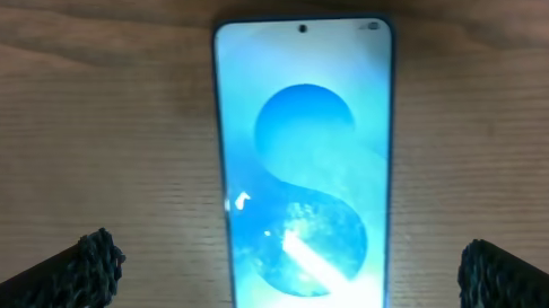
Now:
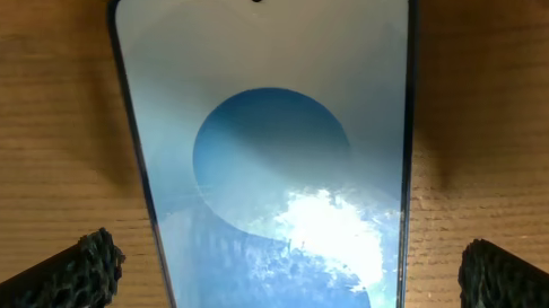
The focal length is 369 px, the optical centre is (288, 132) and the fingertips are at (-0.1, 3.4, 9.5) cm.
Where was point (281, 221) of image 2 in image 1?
[309, 174]
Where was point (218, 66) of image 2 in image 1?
[275, 70]
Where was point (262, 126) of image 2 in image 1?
[300, 109]
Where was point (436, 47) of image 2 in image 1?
[406, 64]
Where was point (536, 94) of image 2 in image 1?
[468, 95]
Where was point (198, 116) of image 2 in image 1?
[260, 101]
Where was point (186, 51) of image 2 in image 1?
[258, 61]
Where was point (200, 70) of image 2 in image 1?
[264, 73]
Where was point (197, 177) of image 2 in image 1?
[253, 143]
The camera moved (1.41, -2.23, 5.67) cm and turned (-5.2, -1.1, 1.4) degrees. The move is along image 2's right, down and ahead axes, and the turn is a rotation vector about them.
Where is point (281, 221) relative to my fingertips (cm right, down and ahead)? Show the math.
In image 1: (309, 174)
Lens distortion: small
Corrected for the turn = (309, 174) rotated by (5.2, 1.1, -1.4) degrees = (317, 140)
Disparity in y = 140 - 221 = -81 px
Pixels from centre = 140 - 132 = 8 px
Depth = (focal length × move down - pixels from centre × move ahead) / disparity = (369 × (-2.23) - 8 × 5.67) / (-81) = (-822.87 - 45.36) / (-81) = -868.23 / (-81) = 10.7 cm
Right of the camera = (x - centre x) × depth / focal length = (281 - 288) × 10.7 / 369 = -0.2 cm
Down from the camera = (y - centre y) × depth / focal length = (221 - 132) × 10.7 / 369 = 2.6 cm
From the fingertips = (right, down, depth) - fingertips = (-0.2, 2.6, 10.7) - (-0.1, 3.4, 9.5) = (-0.1, -0.8, 1.2) cm
Between the fingers? maybe
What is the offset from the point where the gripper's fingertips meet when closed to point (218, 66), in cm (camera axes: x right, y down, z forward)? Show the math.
In image 1: (275, 70)
Lens distortion: small
Corrected for the turn = (275, 70) rotated by (5.2, 1.1, -1.4) degrees = (280, 35)
Disparity in x = 280 - 218 = 62 px
Pixels from centre = 280 - 288 = -8 px
Depth = (focal length × move right - pixels from centre × move ahead) / disparity = (369 × 1.41 - (-8) × 5.67) / 62 = (520.29 - (-45.36)) / 62 = 565.65 / 62 = 9.1 cm
Right of the camera = (x - centre x) × depth / focal length = (218 - 288) × 9.1 / 369 = -1.7 cm
Down from the camera = (y - centre y) × depth / focal length = (66 - 132) × 9.1 / 369 = -1.6 cm
From the fingertips = (right, down, depth) - fingertips = (-1.7, -1.6, 9.1) - (-0.1, 3.4, 9.5) = (-1.6, -5.0, -0.4) cm
Between the fingers? no
